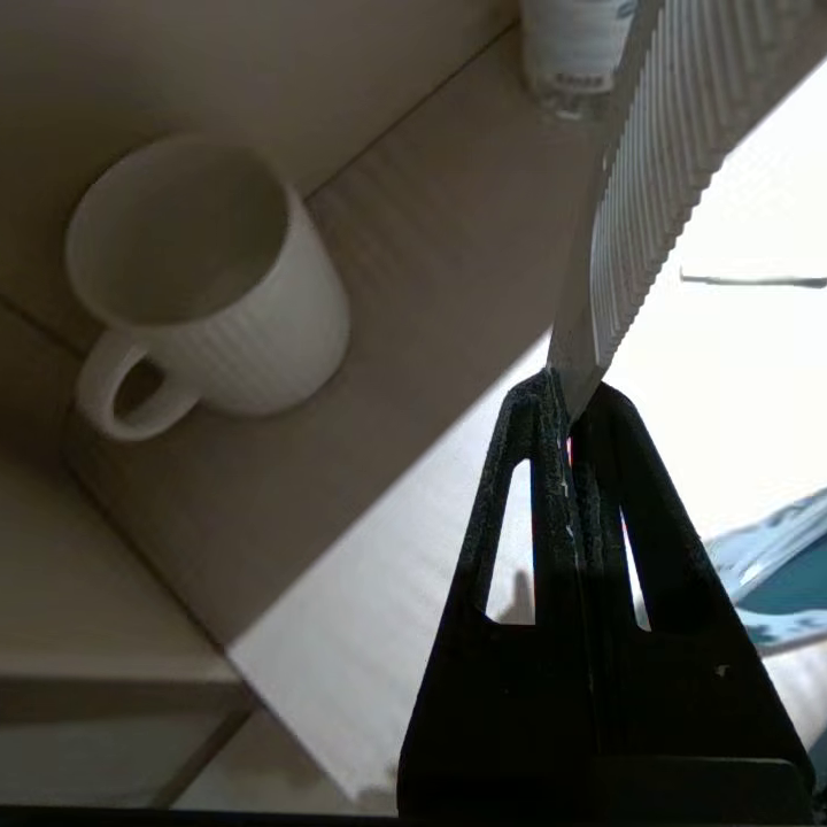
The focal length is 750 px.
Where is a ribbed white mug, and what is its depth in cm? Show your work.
Position in the image: (201, 271)
Endpoints: (169, 138), (224, 411)
Apparent size = sqrt((224 - 169)^2 + (411 - 138)^2) = 278 px
True size: about 11.8 cm
Distance = focal length * true size / apparent size = 750 * 11.8 / 278 = 31.8 cm
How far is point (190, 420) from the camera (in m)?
0.362
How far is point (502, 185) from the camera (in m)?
0.396
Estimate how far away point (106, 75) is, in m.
0.278
